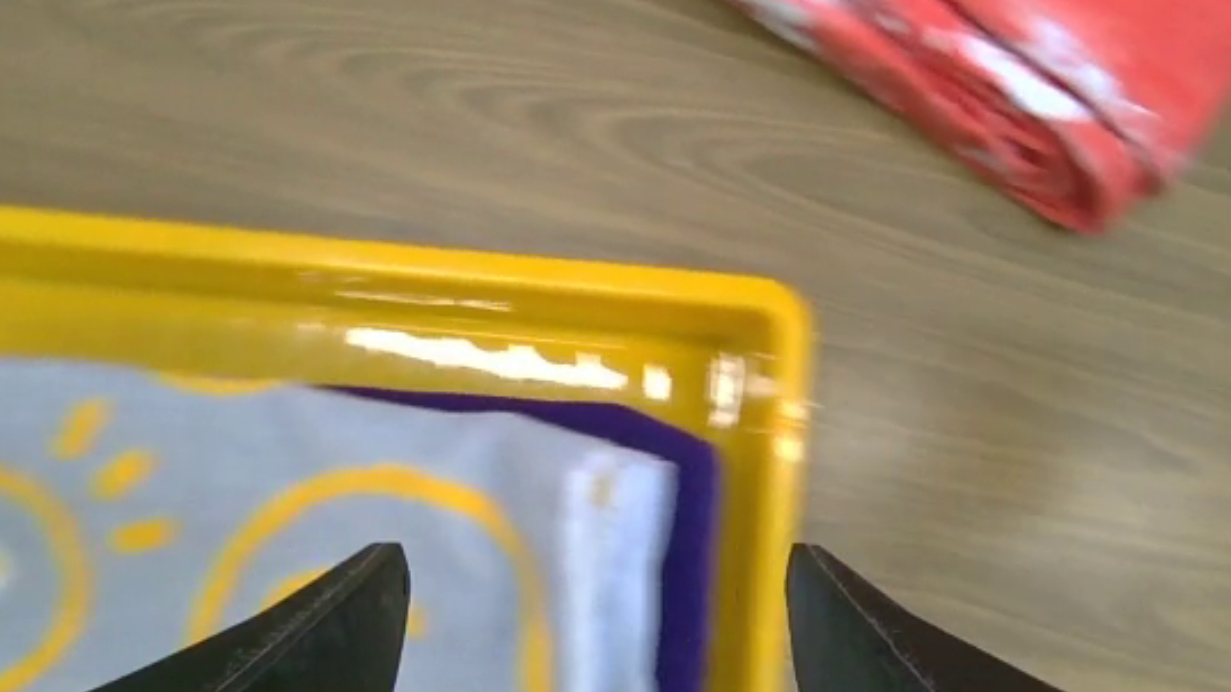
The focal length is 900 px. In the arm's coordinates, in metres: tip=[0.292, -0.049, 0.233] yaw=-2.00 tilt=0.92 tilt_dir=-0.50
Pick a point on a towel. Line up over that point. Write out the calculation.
Towel: pixel (95, 516)
Spot straight below the gripper: (575, 534)
Offset right in the picture ~ -0.152 m
Offset up in the picture ~ 0.005 m
Picture right, in the arm's axes = (cos(yaw), sin(yaw)) = (cos(-2.00), sin(-2.00)) = (-0.416, -0.909)
Picture up, in the arm's axes = (-sin(yaw), cos(yaw)) = (0.909, -0.416)
Move = offset right * picture right + offset up * picture up = -0.152 * (-0.416, -0.909) + 0.005 * (0.909, -0.416) = (0.068, 0.136) m
New position = tip + move = (0.292, -0.049) + (0.068, 0.136) = (0.360, 0.087) m
Length of the move = sqrt(0.068**2 + 0.136**2) = 0.152 m
Already lined up (within 0.02 m)? 0.152 >= 0.02, so no
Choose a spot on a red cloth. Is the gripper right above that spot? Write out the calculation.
Red cloth: pixel (1064, 35)
Spot straight below the gripper: (575, 534)
Offset right in the picture ~ 0.191 m
Offset up in the picture ~ 0.190 m
Picture right, in the arm's axes = (cos(yaw), sin(yaw)) = (cos(-2.00), sin(-2.00)) = (-0.416, -0.909)
Picture up, in the arm's axes = (-sin(yaw), cos(yaw)) = (0.909, -0.416)
Move = offset right * picture right + offset up * picture up = 0.191 * (-0.416, -0.909) + 0.190 * (0.909, -0.416) = (0.093, -0.253) m
New position = tip + move = (0.292, -0.049) + (0.093, -0.253) = (0.385, -0.302) m
Length of the move = sqrt(0.093**2 + (-0.253)**2) = 0.270 m
Lined up (within 0.02 m)? 0.270 >= 0.02, so no
